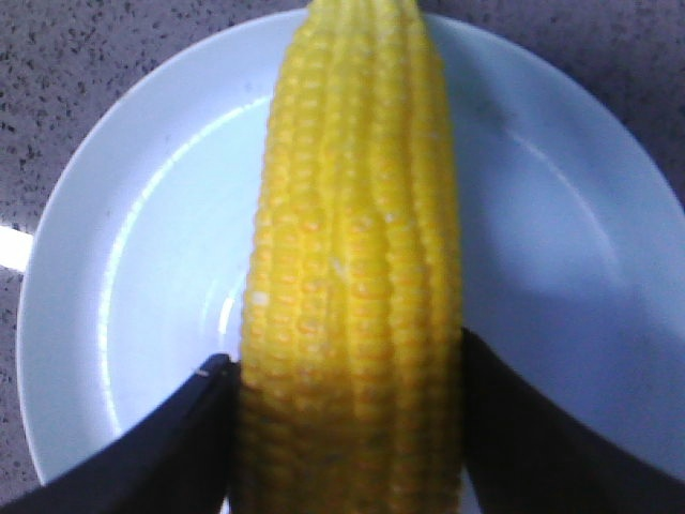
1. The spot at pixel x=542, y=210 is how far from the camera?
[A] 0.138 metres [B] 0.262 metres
A
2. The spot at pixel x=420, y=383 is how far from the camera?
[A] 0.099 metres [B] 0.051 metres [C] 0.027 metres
A
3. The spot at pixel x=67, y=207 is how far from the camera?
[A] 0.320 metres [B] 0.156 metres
B
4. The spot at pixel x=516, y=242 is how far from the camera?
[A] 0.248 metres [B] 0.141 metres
B
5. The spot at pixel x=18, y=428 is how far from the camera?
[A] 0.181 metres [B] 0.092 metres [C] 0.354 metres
A
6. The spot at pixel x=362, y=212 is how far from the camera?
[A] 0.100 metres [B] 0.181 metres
A
